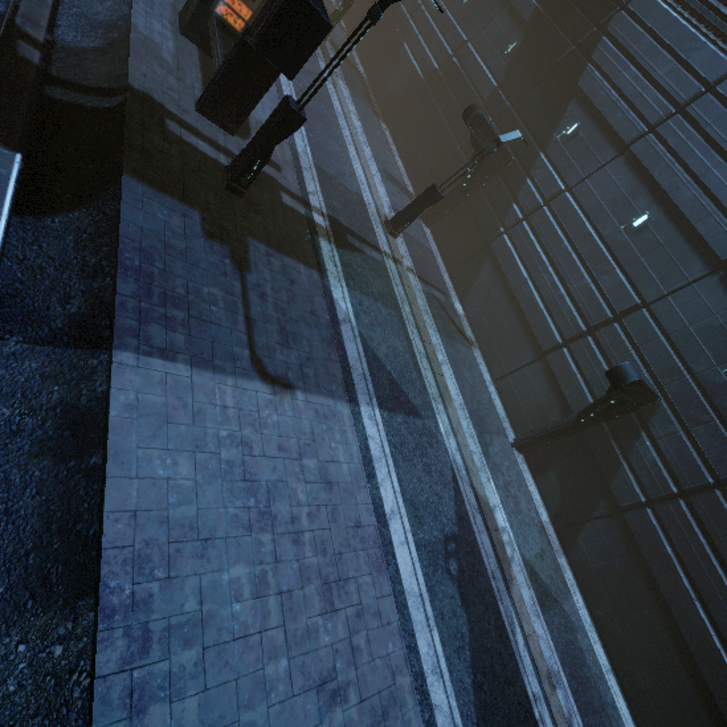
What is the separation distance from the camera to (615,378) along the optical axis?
1161cm

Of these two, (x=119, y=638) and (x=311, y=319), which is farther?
(x=311, y=319)

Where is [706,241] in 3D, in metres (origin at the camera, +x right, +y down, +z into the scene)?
(11.17, -3.97, 13.99)

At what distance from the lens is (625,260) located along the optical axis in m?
15.6

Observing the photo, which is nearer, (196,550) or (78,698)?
(78,698)

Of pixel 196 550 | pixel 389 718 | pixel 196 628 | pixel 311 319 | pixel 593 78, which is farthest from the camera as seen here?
pixel 593 78

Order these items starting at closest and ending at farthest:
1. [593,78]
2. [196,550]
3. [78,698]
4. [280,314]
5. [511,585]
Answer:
1. [78,698]
2. [196,550]
3. [280,314]
4. [511,585]
5. [593,78]

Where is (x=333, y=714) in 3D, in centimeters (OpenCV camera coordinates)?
(-43, 492, 592)

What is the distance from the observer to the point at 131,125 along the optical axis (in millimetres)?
8666

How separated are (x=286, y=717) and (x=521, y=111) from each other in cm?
2346

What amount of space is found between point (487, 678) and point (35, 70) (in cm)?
1486

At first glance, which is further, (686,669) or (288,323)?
(686,669)

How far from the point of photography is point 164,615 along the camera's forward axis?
4.96 meters

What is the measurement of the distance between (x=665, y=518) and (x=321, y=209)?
47.0 ft

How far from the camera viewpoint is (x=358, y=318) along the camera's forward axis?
11880 millimetres

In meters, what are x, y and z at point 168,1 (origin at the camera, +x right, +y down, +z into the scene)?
(-5.76, -10.69, 12.49)

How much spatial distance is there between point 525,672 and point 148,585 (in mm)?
9064

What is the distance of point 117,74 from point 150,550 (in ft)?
33.8

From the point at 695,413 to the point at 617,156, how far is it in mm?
10290

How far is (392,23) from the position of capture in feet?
91.2

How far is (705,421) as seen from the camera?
13.0 meters

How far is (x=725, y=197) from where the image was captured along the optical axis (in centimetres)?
1391

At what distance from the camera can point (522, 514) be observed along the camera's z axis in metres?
13.8
